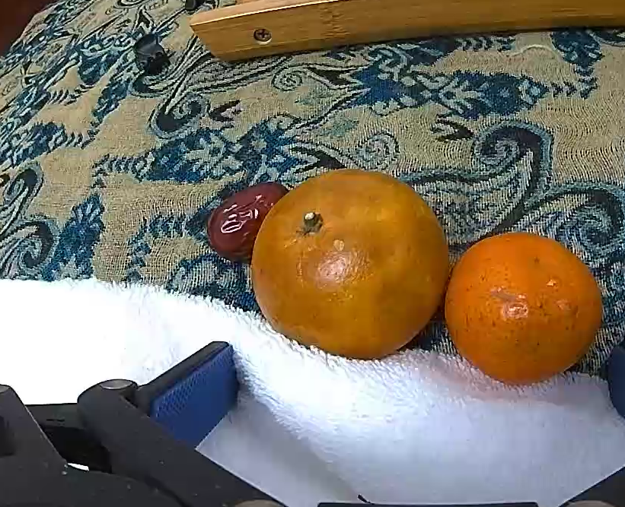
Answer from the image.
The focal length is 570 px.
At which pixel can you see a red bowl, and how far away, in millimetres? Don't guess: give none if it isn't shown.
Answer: none
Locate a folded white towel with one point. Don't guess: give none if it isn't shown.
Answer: <73, 335>
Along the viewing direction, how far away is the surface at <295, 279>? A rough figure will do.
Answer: 138 mm
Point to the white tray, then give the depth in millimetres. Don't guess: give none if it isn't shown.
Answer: none
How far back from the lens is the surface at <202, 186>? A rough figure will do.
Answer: 213 mm
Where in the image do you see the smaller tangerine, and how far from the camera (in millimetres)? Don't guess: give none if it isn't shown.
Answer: <522, 306>, 129 mm
